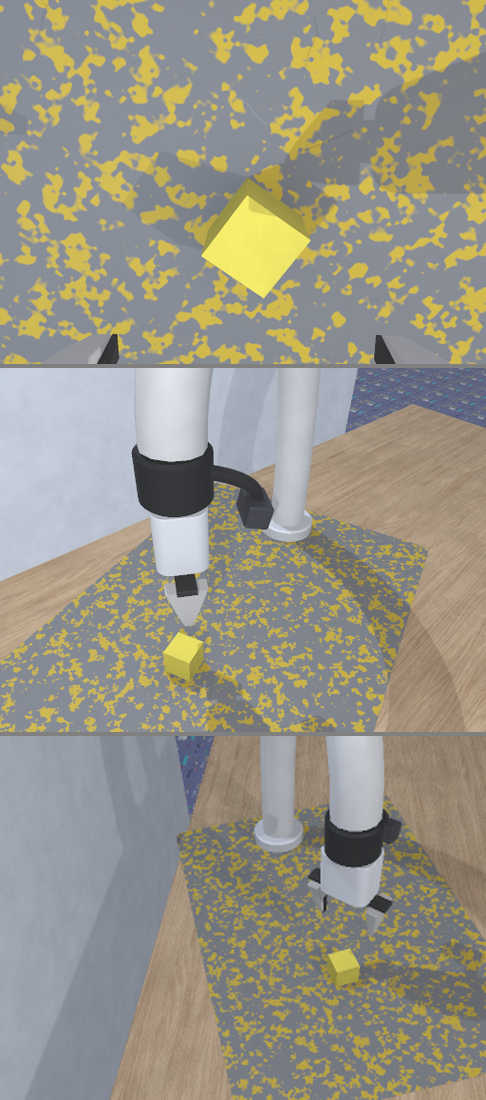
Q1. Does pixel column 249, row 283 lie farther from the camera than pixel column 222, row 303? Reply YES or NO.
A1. NO

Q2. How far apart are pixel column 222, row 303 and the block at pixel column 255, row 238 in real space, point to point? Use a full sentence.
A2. Measured in 3D, the distance from pixel column 222, row 303 to the block at pixel column 255, row 238 is 64 millimeters.

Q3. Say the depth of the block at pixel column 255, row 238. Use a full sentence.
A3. The range from the camera to the block at pixel column 255, row 238 is 184 millimeters.

